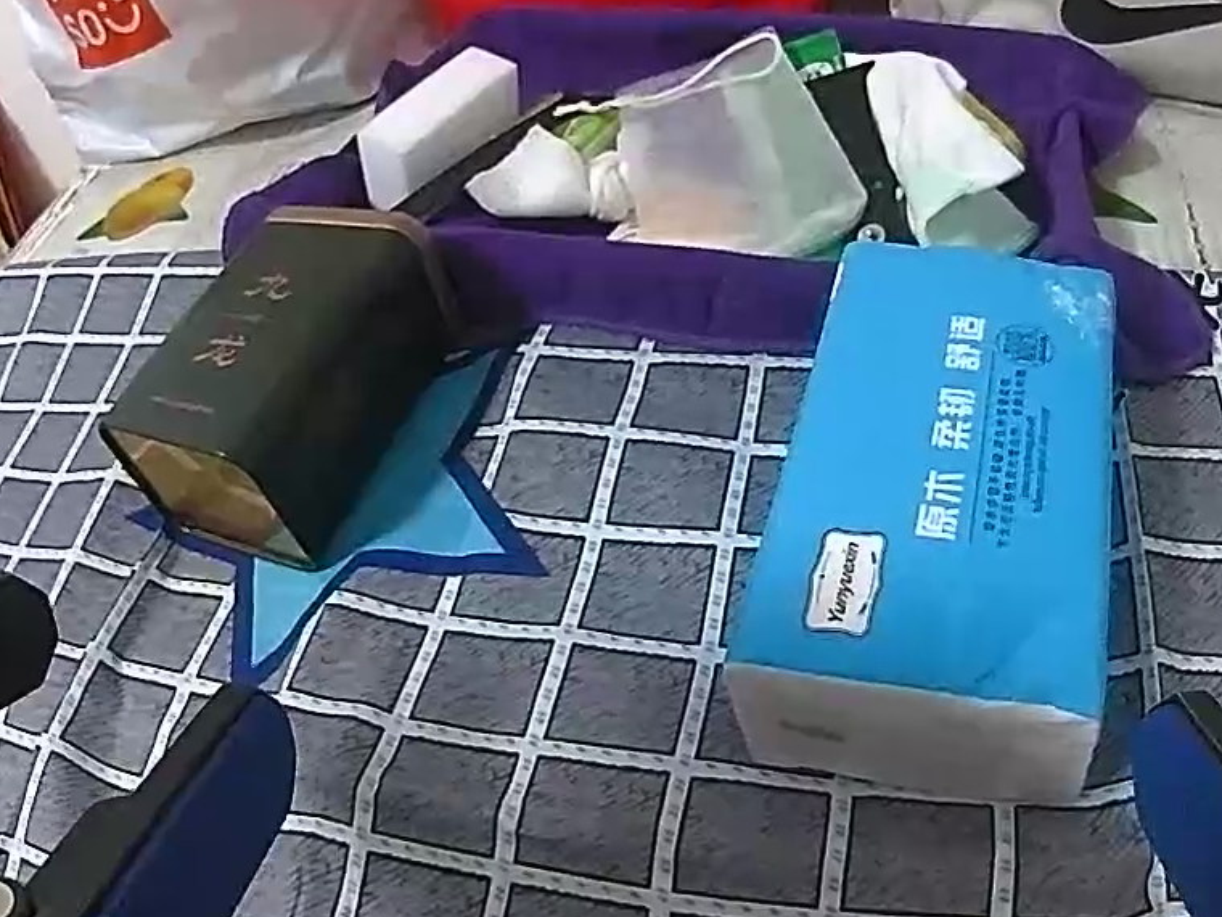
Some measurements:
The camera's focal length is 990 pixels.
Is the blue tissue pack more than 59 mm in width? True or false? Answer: True.
